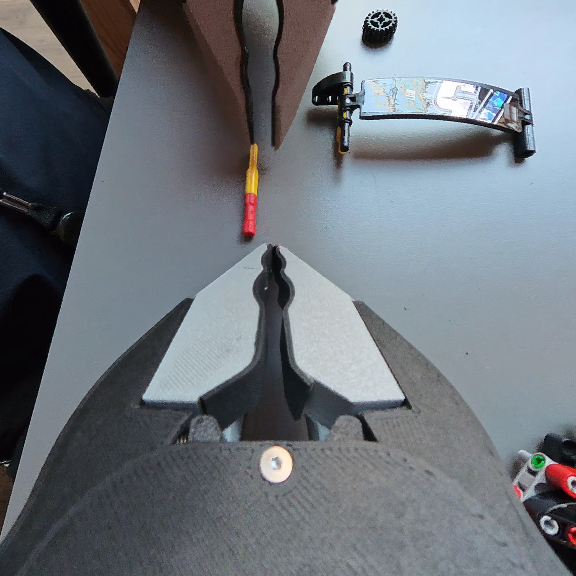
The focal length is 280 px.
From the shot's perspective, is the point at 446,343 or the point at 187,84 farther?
the point at 187,84

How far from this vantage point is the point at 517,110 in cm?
14.6

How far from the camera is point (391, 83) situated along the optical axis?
14.4cm

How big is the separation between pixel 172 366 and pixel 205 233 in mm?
104

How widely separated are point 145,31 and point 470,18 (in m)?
0.227

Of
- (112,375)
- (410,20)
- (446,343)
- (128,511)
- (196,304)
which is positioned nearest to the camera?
(128,511)

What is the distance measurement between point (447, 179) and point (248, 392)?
6.09 inches

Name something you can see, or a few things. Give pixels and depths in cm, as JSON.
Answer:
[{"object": "shiny sticker", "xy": [437, 102], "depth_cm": 14.0}, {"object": "black gear", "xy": [379, 25], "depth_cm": 16.9}]

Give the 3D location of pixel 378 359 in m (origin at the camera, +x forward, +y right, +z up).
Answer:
(0.077, 0.024, -0.019)

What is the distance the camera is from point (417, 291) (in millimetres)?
144

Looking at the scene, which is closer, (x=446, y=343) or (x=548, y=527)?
(x=548, y=527)

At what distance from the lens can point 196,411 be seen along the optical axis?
0.063 meters

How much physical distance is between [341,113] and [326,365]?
5.48 inches

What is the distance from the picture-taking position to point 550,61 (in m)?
0.163

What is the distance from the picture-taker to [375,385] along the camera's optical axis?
0.231 feet

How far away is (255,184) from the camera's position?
0.518ft

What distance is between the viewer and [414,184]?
0.155 meters

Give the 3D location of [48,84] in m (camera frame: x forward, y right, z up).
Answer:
(0.224, -0.211, 0.180)
